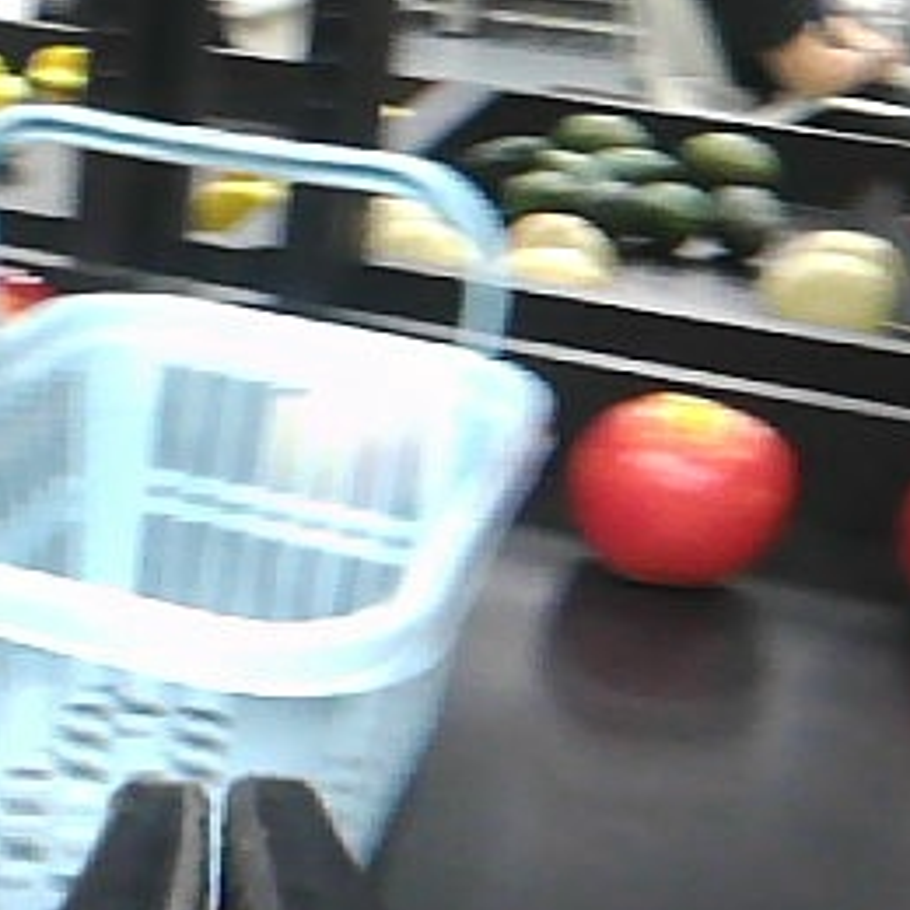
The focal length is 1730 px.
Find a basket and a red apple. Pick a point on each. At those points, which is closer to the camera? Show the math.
Basket: pixel (169, 537), depth: about 72.4 cm
Red apple: pixel (684, 484), depth: about 81.8 cm
Depths: 72.4 < 81.8
Closer: basket
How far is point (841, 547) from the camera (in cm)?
92.6
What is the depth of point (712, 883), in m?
0.63
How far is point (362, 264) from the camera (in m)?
1.08
